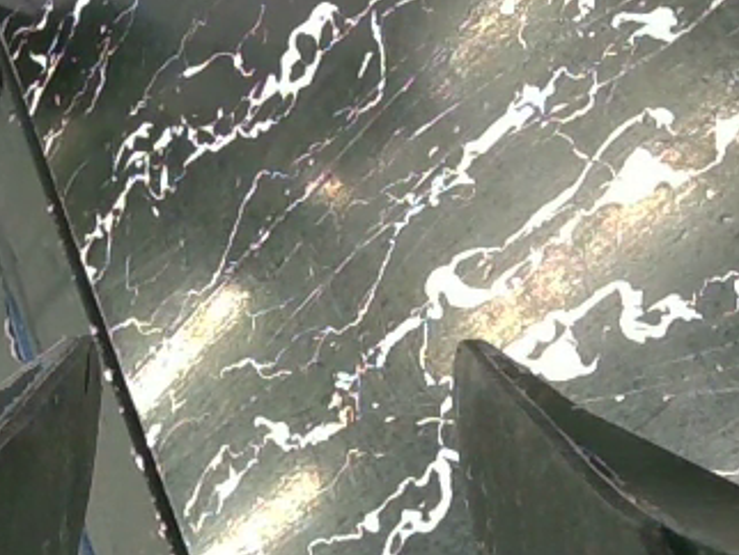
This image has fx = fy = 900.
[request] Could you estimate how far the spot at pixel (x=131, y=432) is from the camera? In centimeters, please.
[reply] 43.2 cm
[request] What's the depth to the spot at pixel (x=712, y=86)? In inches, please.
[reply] 10.7 in
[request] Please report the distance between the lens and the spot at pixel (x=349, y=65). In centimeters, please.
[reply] 36.2 cm
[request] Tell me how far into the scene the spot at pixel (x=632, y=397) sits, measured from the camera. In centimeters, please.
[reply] 28.0 cm
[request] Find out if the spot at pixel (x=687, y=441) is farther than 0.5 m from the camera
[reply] Nope
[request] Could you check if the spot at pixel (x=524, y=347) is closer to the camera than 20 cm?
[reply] Nope
